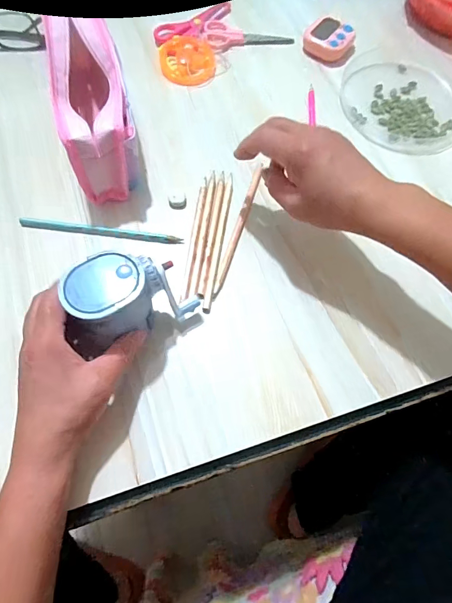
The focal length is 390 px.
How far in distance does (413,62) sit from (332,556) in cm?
66.9

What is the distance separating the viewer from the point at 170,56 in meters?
0.477

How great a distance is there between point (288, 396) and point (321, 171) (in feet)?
0.609

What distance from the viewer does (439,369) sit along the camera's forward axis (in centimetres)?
34.6

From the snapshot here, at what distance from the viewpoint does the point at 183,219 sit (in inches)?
15.41

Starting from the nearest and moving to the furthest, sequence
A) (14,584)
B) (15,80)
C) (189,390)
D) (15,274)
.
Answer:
(14,584)
(189,390)
(15,274)
(15,80)

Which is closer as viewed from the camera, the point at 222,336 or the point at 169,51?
the point at 222,336

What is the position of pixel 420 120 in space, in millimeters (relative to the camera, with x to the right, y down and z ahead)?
(231, -216, 460)

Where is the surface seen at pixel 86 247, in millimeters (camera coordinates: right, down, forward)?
(-136, -52, 376)

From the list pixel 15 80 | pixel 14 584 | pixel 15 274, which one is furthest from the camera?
pixel 15 80

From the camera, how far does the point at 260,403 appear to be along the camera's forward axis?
1.081 feet

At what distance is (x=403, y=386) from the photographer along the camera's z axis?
0.337 metres

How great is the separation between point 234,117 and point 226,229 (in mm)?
160

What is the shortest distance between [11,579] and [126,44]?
0.551 metres

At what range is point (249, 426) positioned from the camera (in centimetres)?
32.0

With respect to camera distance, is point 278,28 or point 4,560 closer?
point 4,560

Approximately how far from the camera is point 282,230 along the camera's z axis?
0.394m

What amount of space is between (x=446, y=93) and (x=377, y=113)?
104 millimetres

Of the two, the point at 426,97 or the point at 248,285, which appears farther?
the point at 426,97

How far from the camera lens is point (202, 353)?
0.342 m

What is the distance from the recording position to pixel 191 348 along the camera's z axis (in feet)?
1.124

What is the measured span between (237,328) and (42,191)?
0.249m

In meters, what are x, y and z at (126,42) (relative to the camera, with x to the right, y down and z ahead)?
(-0.125, -0.325, 0.484)
